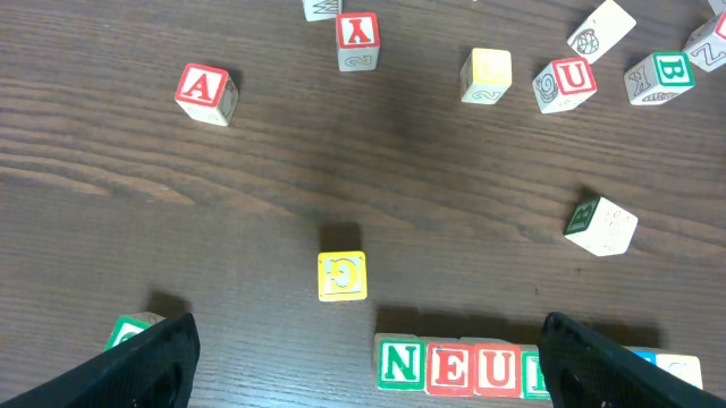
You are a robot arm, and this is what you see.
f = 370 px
### Give me the side offset to the pale cube at [488, 66], measured from the fingertips.
92 millimetres right

### Forward distance along the approach axis, fingertips to the yellow cube at [342, 265]?
124 millimetres

### What side-to-side motion aligns the claw with the white cube at [608, 23]?
195 millimetres right

### The yellow cube at [342, 265] — left of the gripper or not? Reply YES or NO.
YES

### Find the distance between the white cube at [608, 23] and the camera.
292 millimetres

